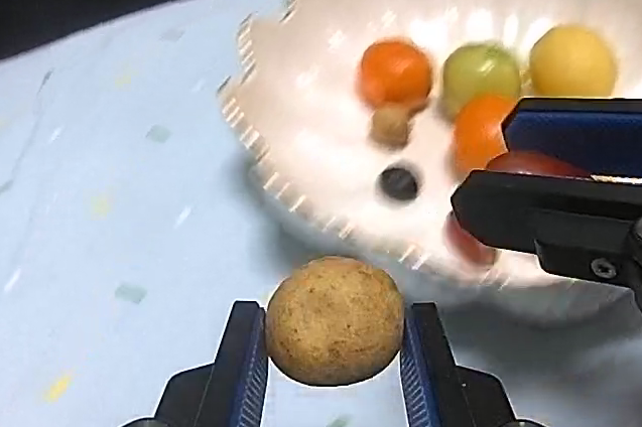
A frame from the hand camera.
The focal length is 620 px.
[request] Estimate the camera's range to the round tan fruit @ (333, 321). Answer in a sentence.
[reply] It's roughly 4.2 in from the lens.
[request] What width must the gripper clear to close on the round tan fruit @ (333, 321)? Tell me briefly.
[reply] 1.0 in or so.
